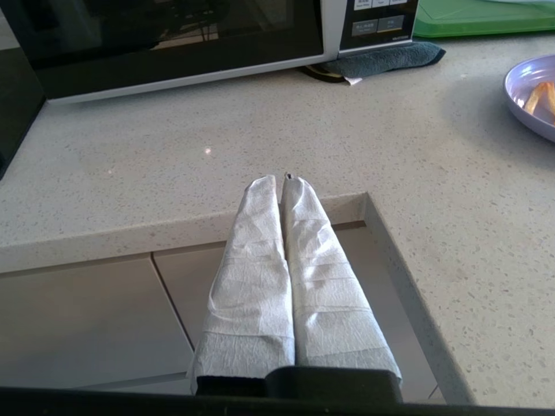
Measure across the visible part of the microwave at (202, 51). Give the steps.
Real size: about 42.0 cm
Edge pixels: (23, 51), (362, 51)
Size in pixels = 362 - 23 = 339 px
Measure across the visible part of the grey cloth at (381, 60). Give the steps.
Real size: about 15.8 cm
Edge pixels: (329, 70), (442, 49)
Size in pixels = sqrt((442 - 329)^2 + (70 - 49)^2) = 115 px
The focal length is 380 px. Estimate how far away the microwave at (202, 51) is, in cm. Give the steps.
Depth = focal length * real size / size in pixels = 380 * 42.0 / 339 = 47.1 cm
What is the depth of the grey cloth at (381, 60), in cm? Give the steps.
Depth = focal length * real size / size in pixels = 380 * 15.8 / 115 = 52.2 cm
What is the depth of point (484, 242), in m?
0.29
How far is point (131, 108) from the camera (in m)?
0.51
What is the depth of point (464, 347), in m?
0.24
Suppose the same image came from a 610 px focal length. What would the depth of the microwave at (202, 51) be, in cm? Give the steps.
Depth = focal length * real size / size in pixels = 610 * 42.0 / 339 = 75.6 cm
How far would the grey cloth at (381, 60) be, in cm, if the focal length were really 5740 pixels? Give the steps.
Depth = focal length * real size / size in pixels = 5740 * 15.8 / 115 = 788.6 cm
